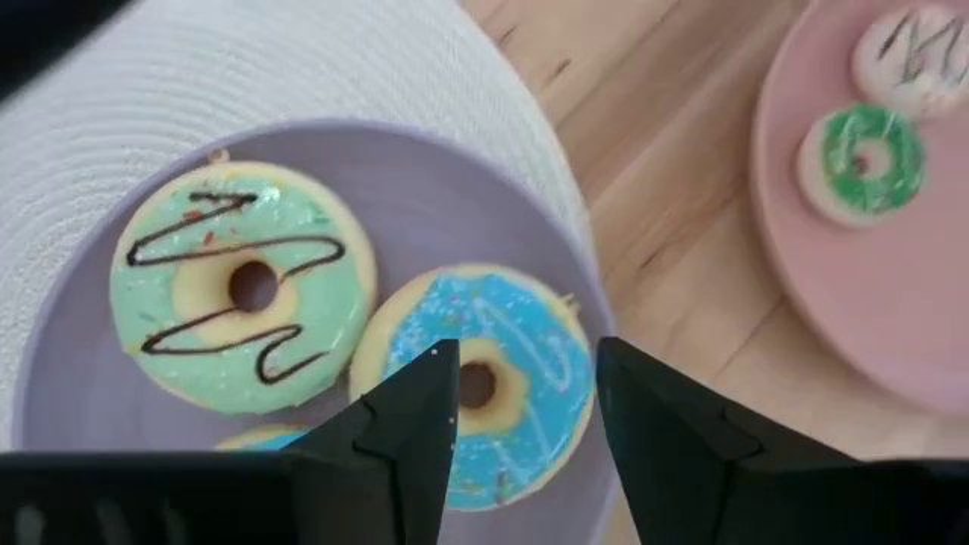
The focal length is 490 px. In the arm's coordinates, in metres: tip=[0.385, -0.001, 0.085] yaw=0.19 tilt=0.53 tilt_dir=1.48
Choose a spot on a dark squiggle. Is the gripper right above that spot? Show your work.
Dark squiggle: pixel (239, 199)
Going straight down, the gripper lands at: (494, 360)
Gap right in the image ~ -0.081 m
Gap up in the image ~ 0.050 m
Image right, in the arm's axes = (cos(yaw), sin(yaw)) = (cos(0.19), sin(0.19)) = (0.982, 0.189)
Image up, in the arm's axes = (-sin(yaw), cos(yaw)) = (-0.189, 0.982)
Move = gap right * image right + gap up * image up = -0.081 * (0.982, 0.189) + 0.050 * (-0.189, 0.982) = (-0.089, 0.034) m
New position = tip + move = (0.385, -0.001) + (-0.089, 0.034) = (0.296, 0.033) m
Distance to move = sqrt((-0.089)**2 + 0.034**2) = 0.095 m
Lined up (within 0.02 m)? 0.095 >= 0.02, so no
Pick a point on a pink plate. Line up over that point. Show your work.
Pink plate: pixel (875, 280)
Going straight down, the gripper lands at: (494, 360)
Gap right in the image ~ 0.171 m
Gap up in the image ~ 0.032 m
Image right, in the arm's axes = (cos(yaw), sin(yaw)) = (cos(0.19), sin(0.19)) = (0.982, 0.189)
Image up, in the arm's axes = (-sin(yaw), cos(yaw)) = (-0.189, 0.982)
Move = gap right * image right + gap up * image up = 0.171 * (0.982, 0.189) + 0.032 * (-0.189, 0.982) = (0.162, 0.064) m
New position = tip + move = (0.385, -0.001) + (0.162, 0.064) = (0.547, 0.063) m
Distance to move = sqrt(0.162**2 + 0.064**2) = 0.174 m
Lined up before the move (within 0.02 m)? 0.174 >= 0.02, so no
